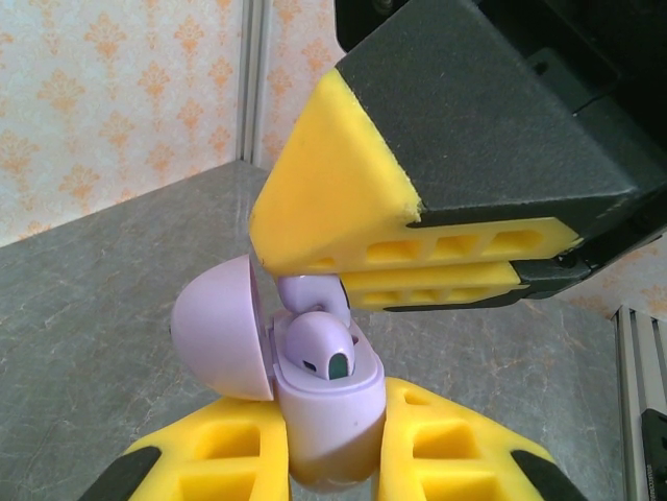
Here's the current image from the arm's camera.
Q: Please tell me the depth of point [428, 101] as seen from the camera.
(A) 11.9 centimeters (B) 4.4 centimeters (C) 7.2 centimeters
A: (C) 7.2 centimeters
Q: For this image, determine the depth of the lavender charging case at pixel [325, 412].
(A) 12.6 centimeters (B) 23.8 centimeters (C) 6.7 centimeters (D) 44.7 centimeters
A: (C) 6.7 centimeters
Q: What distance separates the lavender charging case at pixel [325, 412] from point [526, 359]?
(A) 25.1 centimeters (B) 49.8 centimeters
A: (B) 49.8 centimeters
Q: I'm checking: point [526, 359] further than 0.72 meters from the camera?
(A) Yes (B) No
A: (B) No
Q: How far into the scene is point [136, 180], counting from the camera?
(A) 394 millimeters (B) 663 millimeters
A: (B) 663 millimeters
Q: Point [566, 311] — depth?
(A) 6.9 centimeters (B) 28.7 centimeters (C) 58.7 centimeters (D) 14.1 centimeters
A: (C) 58.7 centimeters
